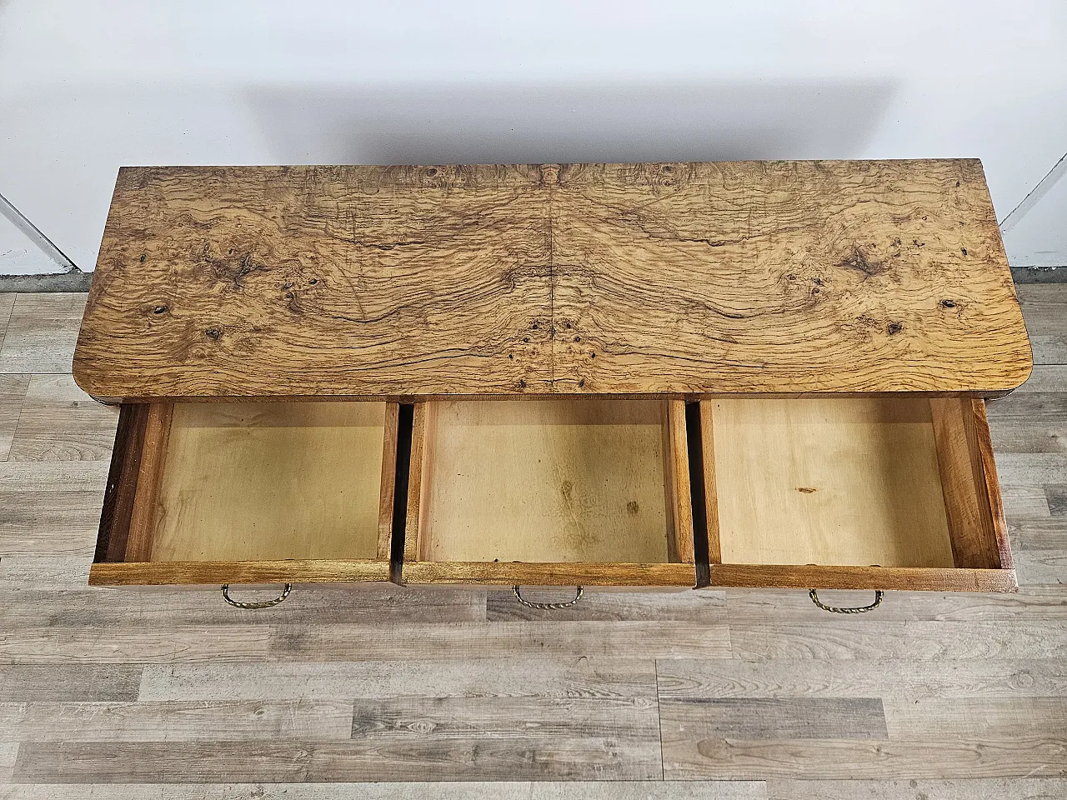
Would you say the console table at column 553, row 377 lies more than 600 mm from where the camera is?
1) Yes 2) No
1) Yes
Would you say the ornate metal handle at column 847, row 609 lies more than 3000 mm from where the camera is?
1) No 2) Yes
1) No
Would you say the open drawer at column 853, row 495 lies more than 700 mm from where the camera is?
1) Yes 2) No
1) Yes
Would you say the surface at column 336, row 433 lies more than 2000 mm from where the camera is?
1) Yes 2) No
2) No
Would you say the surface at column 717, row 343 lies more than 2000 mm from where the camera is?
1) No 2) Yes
1) No
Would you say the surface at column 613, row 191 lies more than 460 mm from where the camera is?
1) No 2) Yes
2) Yes
